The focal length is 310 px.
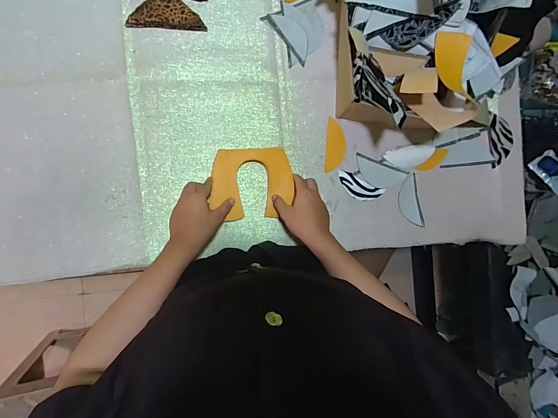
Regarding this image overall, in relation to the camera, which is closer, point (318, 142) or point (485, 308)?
point (318, 142)

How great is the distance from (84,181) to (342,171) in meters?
0.460

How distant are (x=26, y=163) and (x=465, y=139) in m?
0.814

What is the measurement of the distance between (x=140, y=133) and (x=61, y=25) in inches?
8.44

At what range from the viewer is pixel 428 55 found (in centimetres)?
50.6

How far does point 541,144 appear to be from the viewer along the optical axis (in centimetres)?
74.9

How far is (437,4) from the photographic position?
0.460m

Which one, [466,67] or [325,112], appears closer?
[466,67]

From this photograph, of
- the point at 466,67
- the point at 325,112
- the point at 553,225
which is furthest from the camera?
the point at 553,225

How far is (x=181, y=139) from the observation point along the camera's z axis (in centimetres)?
54.8

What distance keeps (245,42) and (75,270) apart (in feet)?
1.624

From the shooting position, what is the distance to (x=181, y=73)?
0.541m

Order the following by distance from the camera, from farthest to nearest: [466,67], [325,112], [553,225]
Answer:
[553,225], [325,112], [466,67]

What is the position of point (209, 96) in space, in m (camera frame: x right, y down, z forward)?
(-0.125, -0.202, 0.552)

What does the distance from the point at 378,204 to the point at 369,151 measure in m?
0.108

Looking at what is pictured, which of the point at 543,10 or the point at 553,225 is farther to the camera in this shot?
the point at 553,225

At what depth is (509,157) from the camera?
636 millimetres

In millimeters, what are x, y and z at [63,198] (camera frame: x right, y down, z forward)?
(-362, -18, 518)

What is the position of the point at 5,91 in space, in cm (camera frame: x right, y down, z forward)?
(-44.3, -19.0, 50.0)

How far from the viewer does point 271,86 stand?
1.878 feet

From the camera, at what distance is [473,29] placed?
47.6cm

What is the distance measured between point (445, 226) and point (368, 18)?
0.425 metres

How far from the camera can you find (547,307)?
0.758m
